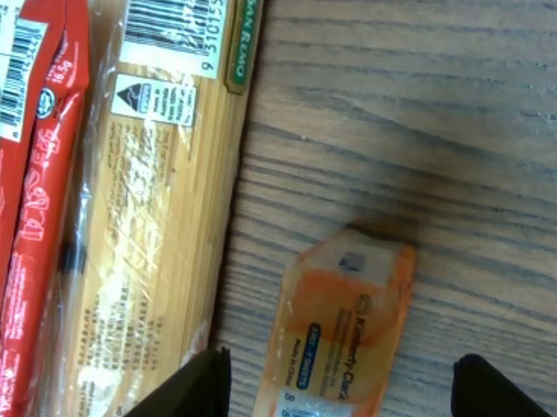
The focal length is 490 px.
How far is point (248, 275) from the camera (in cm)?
16.1
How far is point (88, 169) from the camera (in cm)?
13.2
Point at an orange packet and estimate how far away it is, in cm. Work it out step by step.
Pixel: (346, 284)
Opposite edges: (268, 343), (388, 371)
Size in pixels = sqrt((388 - 268)^2 + (371 - 343)^2) = 123 px
Actual size ≈ 2.6 cm
Distance = focal length * actual size / size in pixels = 490 * 2.6 / 123 = 10.4 cm
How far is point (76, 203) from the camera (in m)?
0.13
